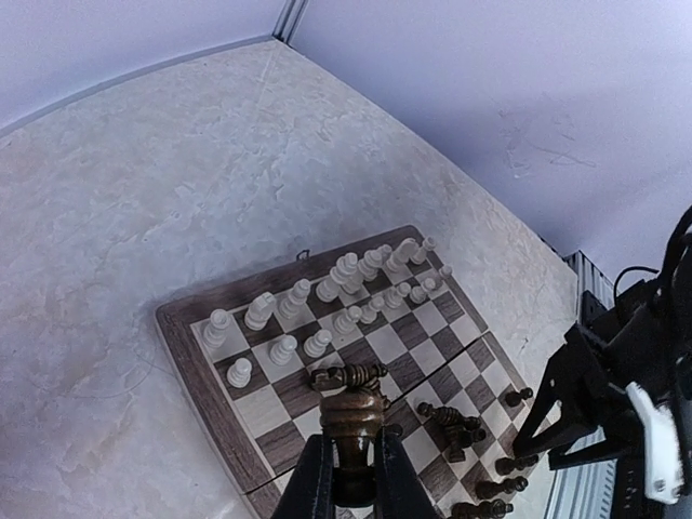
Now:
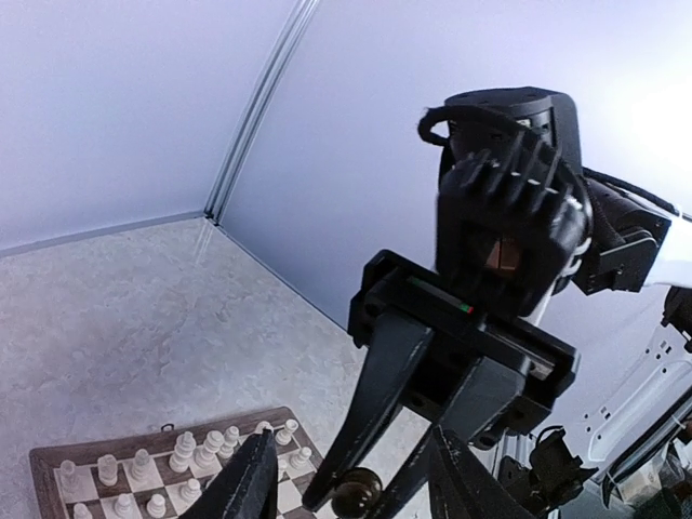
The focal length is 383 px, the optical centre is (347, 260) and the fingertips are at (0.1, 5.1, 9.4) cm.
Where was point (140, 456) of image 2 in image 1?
[300, 286]
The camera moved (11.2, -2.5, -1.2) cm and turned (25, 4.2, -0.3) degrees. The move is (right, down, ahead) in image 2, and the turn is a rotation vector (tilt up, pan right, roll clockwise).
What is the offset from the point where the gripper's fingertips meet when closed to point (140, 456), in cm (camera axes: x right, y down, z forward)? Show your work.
Match in image 1: (300, 286)
Lens distortion: too large to triangulate
Estimated depth: about 24.3 cm
Right of the camera: about -16.3 cm
Down from the camera: about 15.5 cm
From the fingertips = (right, down, depth) - fingertips = (-16.3, 15.5, 24.3) - (0.1, 5.1, 9.4) = (-16.4, 10.4, 14.9) cm
Would closing now pinch that exact spot? no
